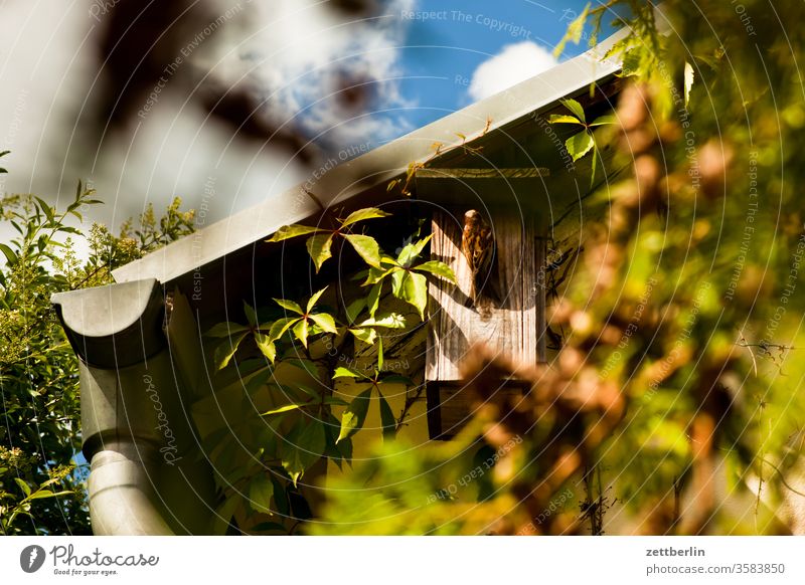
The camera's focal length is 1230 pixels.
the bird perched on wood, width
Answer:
About 0.04 m
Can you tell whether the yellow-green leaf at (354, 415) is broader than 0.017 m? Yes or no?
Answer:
Yes
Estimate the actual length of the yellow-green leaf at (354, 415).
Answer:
About 0.09 m
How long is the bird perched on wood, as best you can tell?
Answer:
About 0.13 m
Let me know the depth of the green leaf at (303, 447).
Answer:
About 1.79 m
